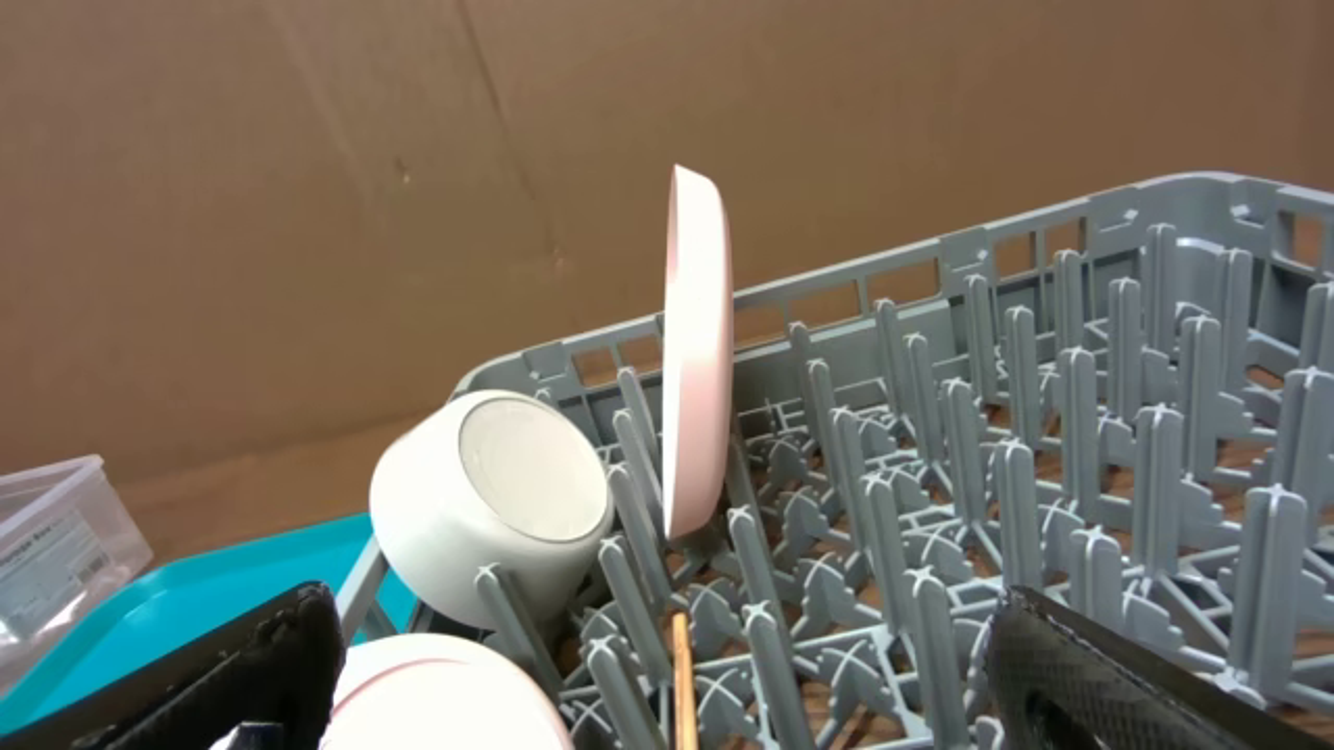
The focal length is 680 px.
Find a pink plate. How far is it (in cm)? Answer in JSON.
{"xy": [695, 346], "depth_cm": 26.9}
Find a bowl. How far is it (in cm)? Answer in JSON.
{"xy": [501, 501], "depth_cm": 29.4}
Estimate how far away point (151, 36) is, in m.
0.560
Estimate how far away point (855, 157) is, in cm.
55.5
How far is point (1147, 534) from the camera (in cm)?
26.7
